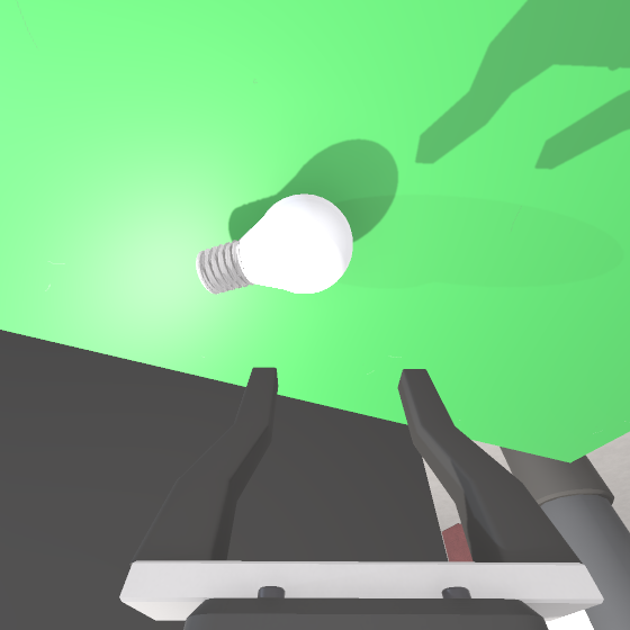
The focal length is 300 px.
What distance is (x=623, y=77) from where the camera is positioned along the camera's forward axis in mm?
128

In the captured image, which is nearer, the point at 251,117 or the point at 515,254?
the point at 251,117

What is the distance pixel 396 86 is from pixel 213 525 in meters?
0.17

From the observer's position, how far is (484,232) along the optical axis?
17.3cm

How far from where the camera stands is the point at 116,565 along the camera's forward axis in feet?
1.14

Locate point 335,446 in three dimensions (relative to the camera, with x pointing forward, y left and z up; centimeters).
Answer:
(55.4, -3.9, -24.3)

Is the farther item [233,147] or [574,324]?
[574,324]

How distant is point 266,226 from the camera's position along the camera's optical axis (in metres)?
0.14

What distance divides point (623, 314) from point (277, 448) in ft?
1.56

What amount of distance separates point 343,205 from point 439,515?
2.80 metres

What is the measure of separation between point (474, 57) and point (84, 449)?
1.886 feet

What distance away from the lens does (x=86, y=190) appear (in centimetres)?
16.6

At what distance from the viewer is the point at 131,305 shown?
0.706ft

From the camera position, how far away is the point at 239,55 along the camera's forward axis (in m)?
0.13

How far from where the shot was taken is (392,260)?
0.19m

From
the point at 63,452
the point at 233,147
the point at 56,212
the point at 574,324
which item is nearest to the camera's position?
the point at 233,147

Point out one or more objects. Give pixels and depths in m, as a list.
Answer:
- bulb (284, 250): 0.133 m

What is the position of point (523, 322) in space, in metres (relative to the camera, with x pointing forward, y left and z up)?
(0.213, -0.149, -0.005)
